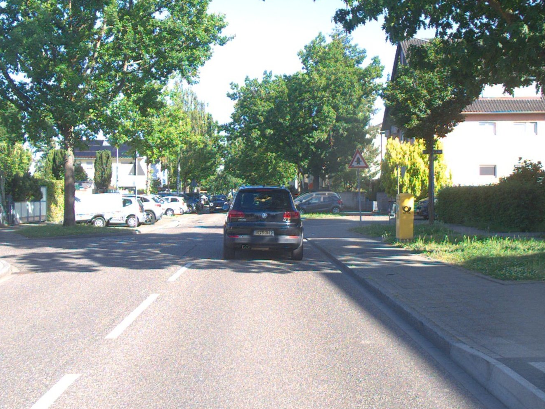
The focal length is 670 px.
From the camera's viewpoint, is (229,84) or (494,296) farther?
(229,84)

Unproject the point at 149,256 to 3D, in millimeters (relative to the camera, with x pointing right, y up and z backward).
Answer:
(-2907, -1174, -15750)

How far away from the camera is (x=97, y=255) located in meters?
16.4

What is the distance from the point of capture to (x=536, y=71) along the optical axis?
47.8 ft

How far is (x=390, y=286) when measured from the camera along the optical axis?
1021 centimetres

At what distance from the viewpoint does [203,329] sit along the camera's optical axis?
288 inches

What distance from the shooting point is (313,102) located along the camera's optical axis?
2117 inches

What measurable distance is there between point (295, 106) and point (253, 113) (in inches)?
278

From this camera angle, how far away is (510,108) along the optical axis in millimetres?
46693

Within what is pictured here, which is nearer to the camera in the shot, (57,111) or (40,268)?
(40,268)

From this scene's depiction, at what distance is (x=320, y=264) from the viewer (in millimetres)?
14146

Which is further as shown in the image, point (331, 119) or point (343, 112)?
point (343, 112)

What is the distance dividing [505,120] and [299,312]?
139 feet

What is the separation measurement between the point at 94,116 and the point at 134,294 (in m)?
17.0

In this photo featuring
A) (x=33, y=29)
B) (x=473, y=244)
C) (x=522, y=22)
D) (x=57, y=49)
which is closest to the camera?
(x=522, y=22)

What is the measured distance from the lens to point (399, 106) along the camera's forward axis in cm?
2422

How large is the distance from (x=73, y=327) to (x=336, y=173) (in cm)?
5933

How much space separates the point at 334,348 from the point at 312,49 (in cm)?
5138

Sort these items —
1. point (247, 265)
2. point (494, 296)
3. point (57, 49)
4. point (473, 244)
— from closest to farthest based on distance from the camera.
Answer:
point (494, 296) → point (247, 265) → point (473, 244) → point (57, 49)

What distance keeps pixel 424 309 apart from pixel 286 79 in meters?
56.2

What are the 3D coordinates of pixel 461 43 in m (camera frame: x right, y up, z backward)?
(3.53, 2.86, -12.52)

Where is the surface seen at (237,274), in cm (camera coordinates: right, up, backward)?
(-65, -123, -1226)

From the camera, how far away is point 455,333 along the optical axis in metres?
6.75
